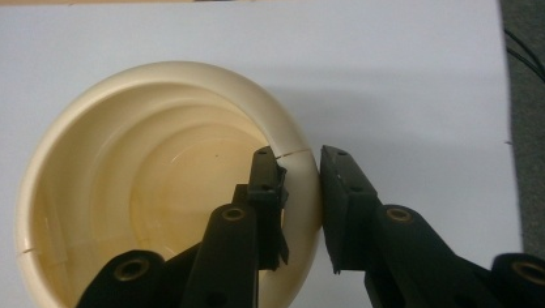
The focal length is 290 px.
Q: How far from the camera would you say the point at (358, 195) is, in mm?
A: The depth is 74 millimeters.
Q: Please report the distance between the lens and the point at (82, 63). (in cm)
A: Close to 27.8 centimeters.
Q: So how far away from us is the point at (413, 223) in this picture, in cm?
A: It's 6.7 centimeters away.
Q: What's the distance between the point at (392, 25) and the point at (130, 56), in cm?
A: I get 23.9 centimeters.
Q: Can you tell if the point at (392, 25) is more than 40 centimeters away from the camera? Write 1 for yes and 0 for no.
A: 0
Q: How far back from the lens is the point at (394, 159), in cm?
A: Approximately 20.7 centimeters.
